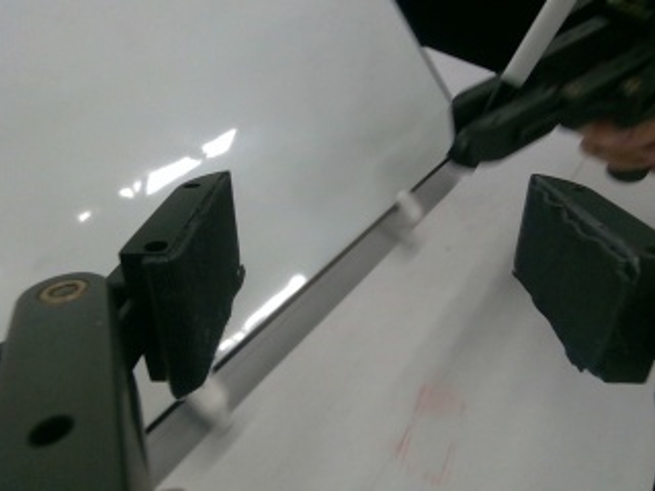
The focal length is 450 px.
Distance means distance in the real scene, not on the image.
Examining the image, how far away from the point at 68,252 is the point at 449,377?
196mm

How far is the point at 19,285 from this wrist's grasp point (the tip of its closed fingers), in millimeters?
144

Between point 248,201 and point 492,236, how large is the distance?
0.618 ft

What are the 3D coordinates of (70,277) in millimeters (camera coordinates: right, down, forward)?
(-44, 5, 78)

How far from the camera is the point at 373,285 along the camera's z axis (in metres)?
0.286

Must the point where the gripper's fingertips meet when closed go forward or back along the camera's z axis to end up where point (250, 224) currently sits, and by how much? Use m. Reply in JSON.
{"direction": "forward", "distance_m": 0.125}

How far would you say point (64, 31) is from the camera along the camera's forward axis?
198 mm

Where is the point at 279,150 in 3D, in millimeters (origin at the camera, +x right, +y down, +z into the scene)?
(-27, -53, 251)

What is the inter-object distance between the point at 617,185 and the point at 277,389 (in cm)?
34.7

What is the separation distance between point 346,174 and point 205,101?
3.61 inches

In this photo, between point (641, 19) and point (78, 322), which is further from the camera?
point (641, 19)

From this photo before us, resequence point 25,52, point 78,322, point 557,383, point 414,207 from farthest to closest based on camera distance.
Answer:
point 414,207 > point 557,383 > point 25,52 > point 78,322

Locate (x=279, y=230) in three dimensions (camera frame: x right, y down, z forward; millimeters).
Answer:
(-25, -8, 241)

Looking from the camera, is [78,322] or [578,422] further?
[578,422]

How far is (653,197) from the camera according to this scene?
37.4 cm

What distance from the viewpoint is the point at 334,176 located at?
0.883 ft

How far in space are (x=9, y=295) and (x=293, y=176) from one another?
0.462 feet

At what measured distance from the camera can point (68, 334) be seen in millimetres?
65

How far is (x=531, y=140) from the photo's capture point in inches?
7.69

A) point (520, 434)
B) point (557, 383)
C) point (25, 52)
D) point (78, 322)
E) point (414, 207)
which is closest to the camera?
point (78, 322)

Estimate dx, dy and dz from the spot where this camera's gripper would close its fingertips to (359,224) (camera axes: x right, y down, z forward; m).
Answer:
(0.009, -0.009, 0.166)

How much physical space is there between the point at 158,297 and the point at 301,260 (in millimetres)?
167

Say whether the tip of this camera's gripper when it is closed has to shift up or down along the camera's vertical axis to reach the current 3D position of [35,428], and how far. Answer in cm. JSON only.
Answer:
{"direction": "down", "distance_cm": 2.5}

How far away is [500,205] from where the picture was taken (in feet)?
1.145

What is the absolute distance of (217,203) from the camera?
0.324 feet

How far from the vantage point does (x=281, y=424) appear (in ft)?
0.727

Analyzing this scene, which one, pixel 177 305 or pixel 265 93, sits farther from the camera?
pixel 265 93
